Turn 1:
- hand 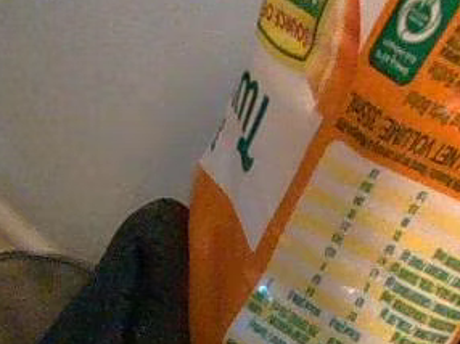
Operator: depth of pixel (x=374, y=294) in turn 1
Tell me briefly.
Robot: About 6.4 cm.
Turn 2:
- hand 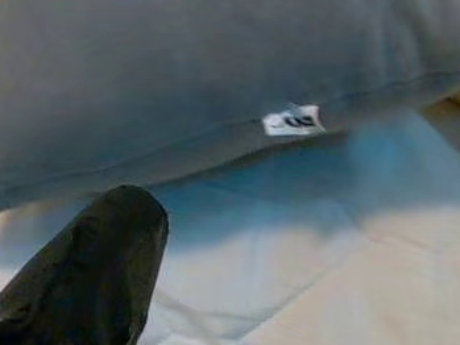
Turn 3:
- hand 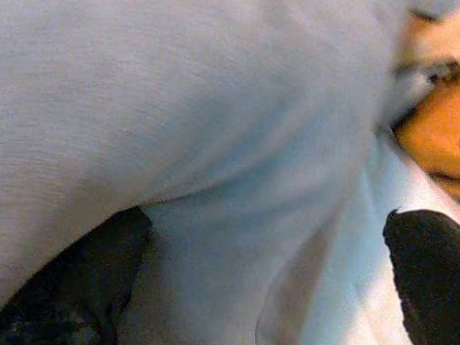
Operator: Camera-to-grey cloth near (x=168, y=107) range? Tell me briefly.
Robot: 7.1 cm.
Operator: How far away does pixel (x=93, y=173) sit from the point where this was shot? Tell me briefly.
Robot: 6.4 cm from the camera.
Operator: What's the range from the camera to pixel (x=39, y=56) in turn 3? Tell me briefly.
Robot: It's roughly 6.4 cm from the lens.
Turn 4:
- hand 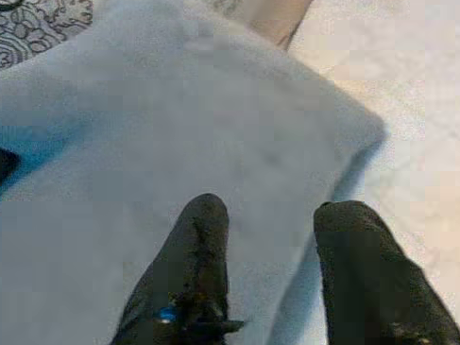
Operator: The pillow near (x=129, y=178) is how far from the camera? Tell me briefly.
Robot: Looks like 23.3 cm.
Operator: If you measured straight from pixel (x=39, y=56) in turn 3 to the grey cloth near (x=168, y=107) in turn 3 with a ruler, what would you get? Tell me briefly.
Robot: About 2.3 cm, straight-line.
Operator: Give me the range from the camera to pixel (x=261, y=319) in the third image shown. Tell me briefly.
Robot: 12.7 cm, roughly.
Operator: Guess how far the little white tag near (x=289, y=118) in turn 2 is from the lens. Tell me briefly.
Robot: Depth: 22.1 cm.
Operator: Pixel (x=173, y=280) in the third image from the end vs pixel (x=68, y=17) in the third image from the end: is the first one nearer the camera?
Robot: no
